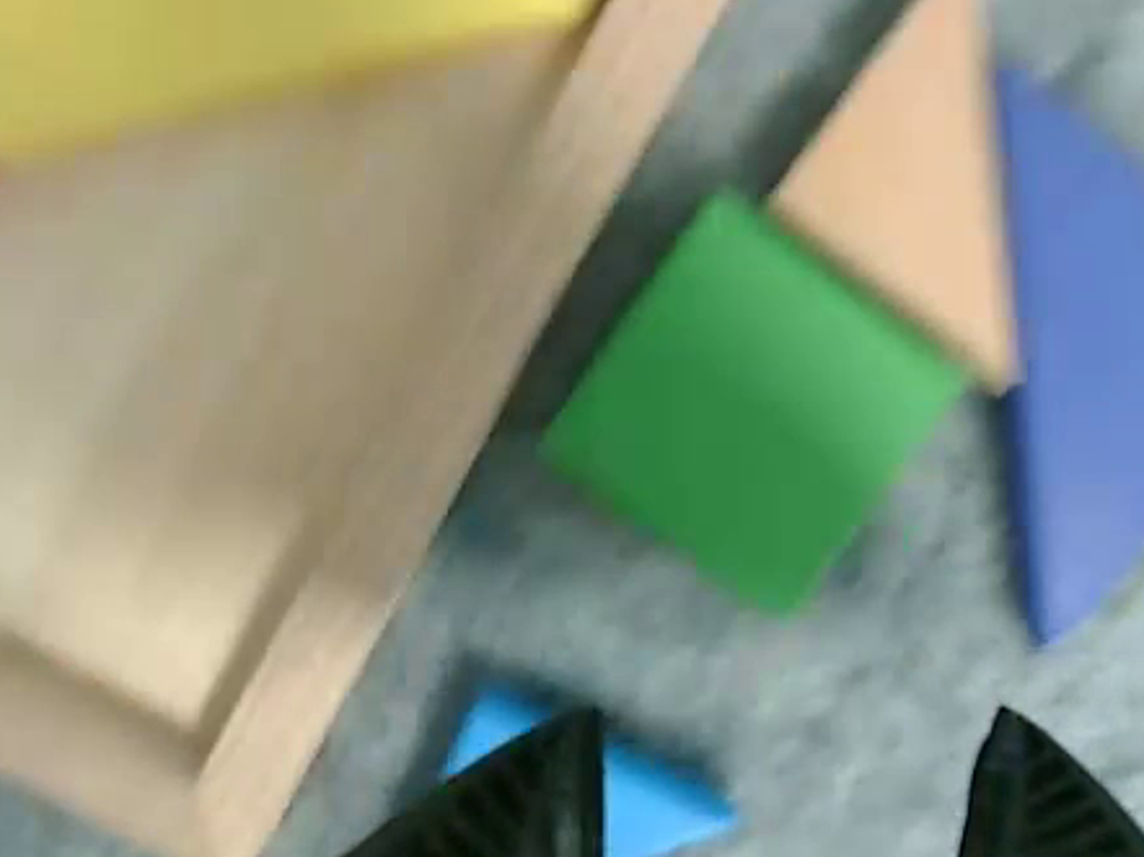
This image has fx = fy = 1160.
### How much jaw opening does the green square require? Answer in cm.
3.6

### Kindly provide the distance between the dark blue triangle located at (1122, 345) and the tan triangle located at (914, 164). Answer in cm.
3.1

